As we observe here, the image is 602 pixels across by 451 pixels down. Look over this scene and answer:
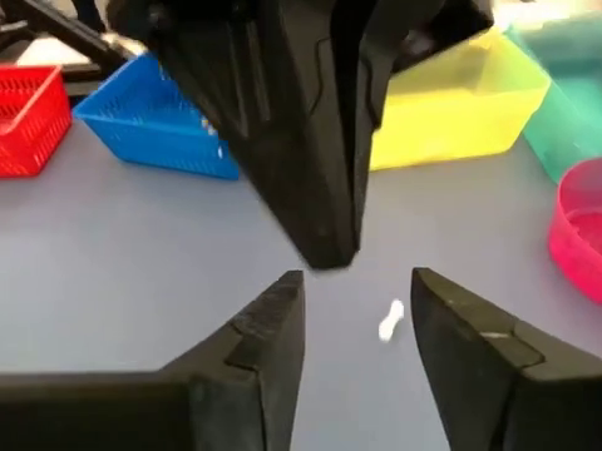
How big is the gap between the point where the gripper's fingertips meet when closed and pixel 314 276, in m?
0.183

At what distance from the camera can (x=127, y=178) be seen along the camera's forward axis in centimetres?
37.7

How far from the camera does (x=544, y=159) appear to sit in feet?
1.126

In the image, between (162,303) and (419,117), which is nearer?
(162,303)

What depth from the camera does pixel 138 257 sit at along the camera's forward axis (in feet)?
1.029

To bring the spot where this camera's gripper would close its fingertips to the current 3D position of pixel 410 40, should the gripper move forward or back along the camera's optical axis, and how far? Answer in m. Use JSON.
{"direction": "forward", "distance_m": 0.059}

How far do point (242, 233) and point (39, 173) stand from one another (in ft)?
0.717

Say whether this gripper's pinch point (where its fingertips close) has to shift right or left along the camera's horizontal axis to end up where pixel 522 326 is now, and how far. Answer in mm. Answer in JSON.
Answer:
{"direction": "right", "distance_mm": 24}

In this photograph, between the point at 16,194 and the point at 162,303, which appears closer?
the point at 162,303

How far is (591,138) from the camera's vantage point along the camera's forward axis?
0.927 feet

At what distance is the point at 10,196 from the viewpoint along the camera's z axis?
373mm

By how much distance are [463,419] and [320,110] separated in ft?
0.232

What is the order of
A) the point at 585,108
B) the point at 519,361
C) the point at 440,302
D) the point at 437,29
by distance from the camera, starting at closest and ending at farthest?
1. the point at 519,361
2. the point at 440,302
3. the point at 437,29
4. the point at 585,108

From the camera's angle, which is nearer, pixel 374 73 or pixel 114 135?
pixel 374 73

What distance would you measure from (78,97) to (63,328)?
28.3 centimetres

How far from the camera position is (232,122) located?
0.349 ft

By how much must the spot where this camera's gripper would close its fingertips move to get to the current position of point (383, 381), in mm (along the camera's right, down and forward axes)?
(33, 74, 129)

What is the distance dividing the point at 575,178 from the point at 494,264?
86 millimetres

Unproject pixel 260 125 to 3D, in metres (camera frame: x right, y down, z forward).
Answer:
(-0.010, -0.025, 0.102)

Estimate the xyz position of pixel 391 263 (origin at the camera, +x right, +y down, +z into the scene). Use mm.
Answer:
(66, 27, 292)

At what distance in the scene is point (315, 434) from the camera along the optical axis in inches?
8.75

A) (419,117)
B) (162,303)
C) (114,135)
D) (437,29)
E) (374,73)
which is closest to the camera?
(374,73)

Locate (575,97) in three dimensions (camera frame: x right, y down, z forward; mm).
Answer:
(286, -134, 411)

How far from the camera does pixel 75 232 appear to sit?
33.7 cm

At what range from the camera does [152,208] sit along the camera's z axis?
34.8 centimetres

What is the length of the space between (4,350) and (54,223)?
11.2 cm

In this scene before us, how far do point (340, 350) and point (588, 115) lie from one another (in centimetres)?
34.9
